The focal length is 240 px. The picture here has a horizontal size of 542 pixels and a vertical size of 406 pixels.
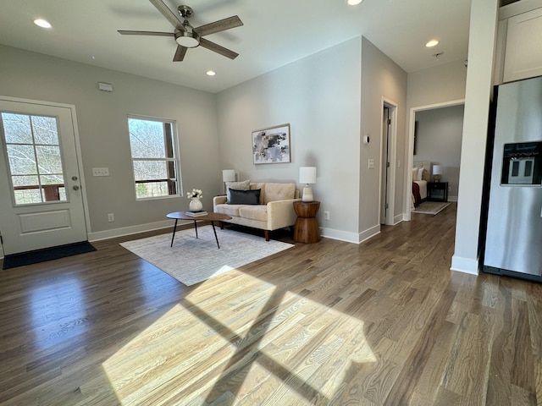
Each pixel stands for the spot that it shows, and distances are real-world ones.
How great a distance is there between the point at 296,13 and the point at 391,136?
2654 mm

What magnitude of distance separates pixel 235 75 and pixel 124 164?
2.56 meters

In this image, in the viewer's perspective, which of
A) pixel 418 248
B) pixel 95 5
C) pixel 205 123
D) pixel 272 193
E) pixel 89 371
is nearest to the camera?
pixel 89 371

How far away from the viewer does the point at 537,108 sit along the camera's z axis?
6.65 feet

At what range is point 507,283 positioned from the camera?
7.23 feet

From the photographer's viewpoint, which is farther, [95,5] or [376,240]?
[376,240]

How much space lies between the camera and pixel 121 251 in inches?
136

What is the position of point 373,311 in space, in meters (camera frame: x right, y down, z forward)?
(0.76, 0.81, 1.83)

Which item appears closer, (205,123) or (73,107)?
(73,107)

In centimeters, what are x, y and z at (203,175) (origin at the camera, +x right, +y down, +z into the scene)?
(-150, -61, 544)

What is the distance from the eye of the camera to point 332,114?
357 centimetres

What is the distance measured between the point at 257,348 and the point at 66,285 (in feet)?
7.16

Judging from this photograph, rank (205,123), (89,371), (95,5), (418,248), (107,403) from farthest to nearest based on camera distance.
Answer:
(205,123), (418,248), (95,5), (89,371), (107,403)

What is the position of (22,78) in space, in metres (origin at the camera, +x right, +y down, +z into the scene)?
(-3.43, -1.72, 3.36)

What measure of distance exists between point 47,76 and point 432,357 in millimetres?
5398

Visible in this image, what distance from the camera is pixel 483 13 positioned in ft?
7.05

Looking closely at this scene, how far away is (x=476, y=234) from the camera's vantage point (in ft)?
7.78

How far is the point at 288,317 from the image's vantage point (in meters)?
1.78

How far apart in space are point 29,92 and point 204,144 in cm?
277

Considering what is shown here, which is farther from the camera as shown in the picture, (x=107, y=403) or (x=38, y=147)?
(x=38, y=147)

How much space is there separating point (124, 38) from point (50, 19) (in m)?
0.71

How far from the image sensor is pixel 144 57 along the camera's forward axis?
143 inches

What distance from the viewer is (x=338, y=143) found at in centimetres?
356
